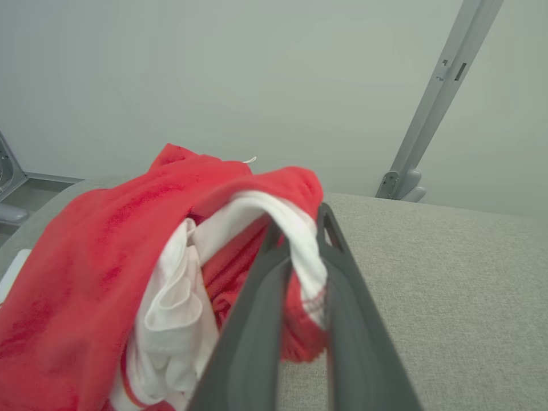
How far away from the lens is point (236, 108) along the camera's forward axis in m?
0.596

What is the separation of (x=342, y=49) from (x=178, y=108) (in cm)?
35.9

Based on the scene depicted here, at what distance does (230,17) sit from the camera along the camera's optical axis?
48.0 centimetres

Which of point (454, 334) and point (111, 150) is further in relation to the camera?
point (111, 150)

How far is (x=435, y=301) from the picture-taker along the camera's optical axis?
10.31 inches

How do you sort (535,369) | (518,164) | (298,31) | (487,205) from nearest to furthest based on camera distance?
(535,369), (298,31), (518,164), (487,205)

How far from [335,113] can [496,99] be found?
0.337m

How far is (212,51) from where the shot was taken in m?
0.522

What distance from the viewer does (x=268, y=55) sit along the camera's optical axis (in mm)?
516

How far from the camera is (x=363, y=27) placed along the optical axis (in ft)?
1.523

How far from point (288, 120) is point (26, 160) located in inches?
27.67

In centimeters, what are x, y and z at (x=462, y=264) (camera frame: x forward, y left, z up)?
(30.0, -21.4, -6.7)

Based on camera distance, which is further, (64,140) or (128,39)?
(64,140)

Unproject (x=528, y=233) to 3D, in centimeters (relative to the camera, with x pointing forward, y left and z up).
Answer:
(36.5, -36.5, -4.1)

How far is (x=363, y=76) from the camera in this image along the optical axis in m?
0.522

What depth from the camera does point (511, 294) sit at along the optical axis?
0.275 meters

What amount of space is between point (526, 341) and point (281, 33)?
551 millimetres

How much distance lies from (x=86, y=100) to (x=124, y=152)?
136 mm

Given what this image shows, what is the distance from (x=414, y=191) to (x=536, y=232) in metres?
0.334

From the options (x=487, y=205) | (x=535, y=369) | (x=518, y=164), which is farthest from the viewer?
(x=487, y=205)

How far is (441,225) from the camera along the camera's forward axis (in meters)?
0.353

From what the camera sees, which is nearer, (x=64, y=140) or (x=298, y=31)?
(x=298, y=31)

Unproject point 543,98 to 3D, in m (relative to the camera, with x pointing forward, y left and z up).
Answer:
(0.514, -0.562, 0.223)
